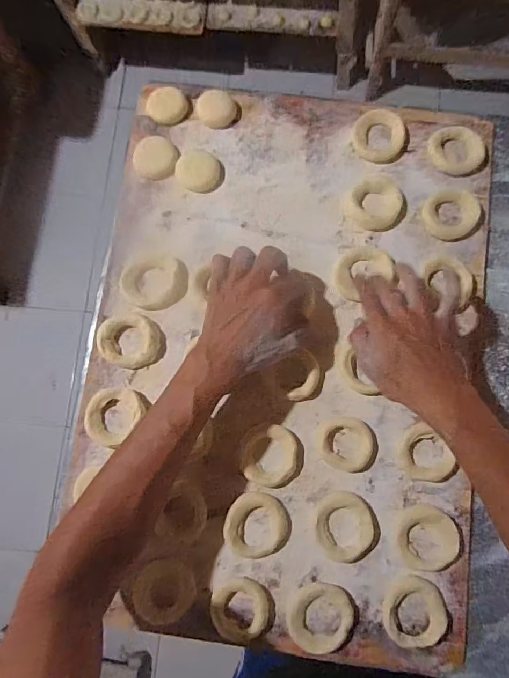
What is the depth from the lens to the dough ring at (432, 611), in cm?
39.5
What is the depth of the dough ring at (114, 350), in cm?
44.0
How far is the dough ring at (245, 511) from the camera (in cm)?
41.3
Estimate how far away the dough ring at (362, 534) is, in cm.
41.3
